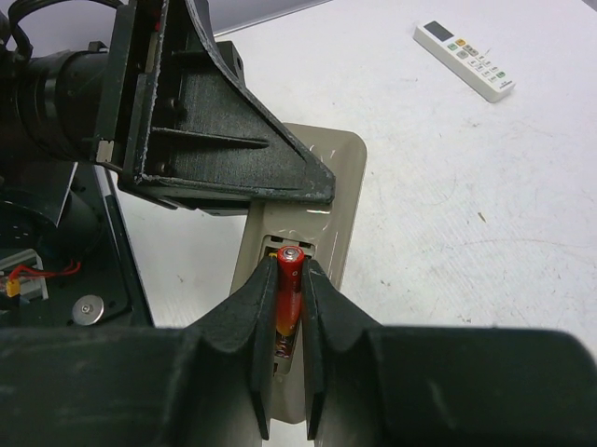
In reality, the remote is 4.0 cm wide.
